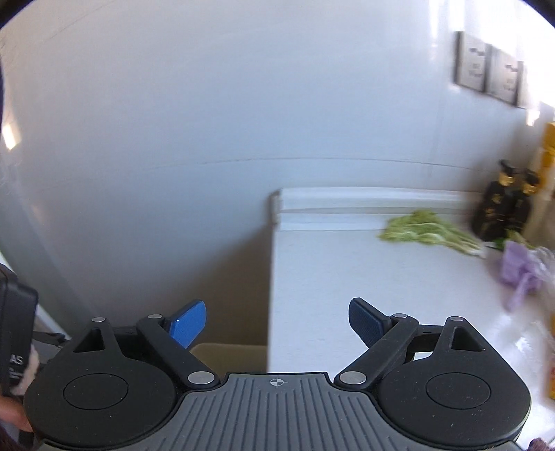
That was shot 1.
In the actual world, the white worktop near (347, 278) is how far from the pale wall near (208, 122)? 27.2 centimeters
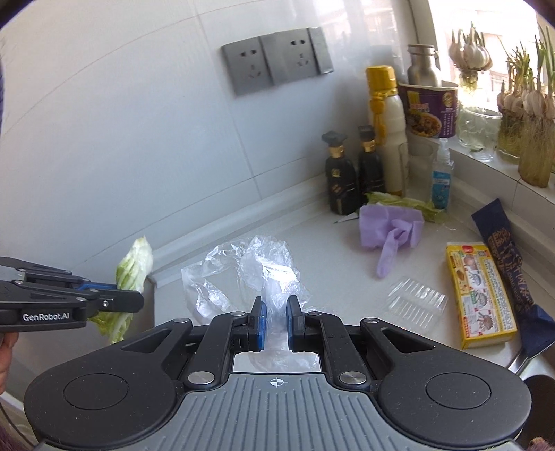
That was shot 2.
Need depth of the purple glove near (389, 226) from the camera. 37.1 centimeters
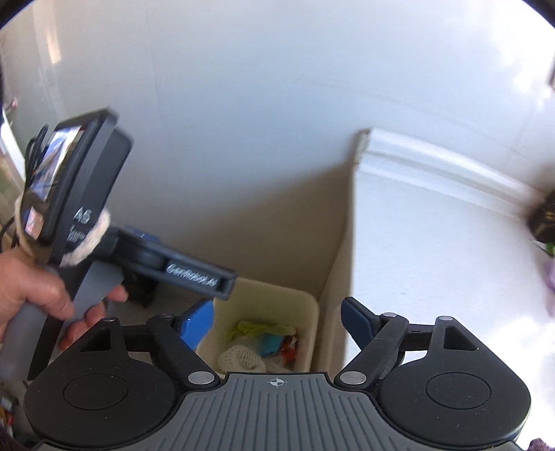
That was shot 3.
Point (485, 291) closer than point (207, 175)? yes
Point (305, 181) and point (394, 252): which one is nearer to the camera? point (394, 252)
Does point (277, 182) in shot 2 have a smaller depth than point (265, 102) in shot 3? no
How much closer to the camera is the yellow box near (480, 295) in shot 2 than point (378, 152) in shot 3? 9.3 centimeters
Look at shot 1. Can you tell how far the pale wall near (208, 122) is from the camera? 31.2 centimeters
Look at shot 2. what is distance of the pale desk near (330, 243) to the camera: 41.3 centimeters
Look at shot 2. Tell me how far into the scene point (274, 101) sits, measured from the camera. 36.1 centimeters
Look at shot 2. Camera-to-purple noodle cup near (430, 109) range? 35.2 centimeters
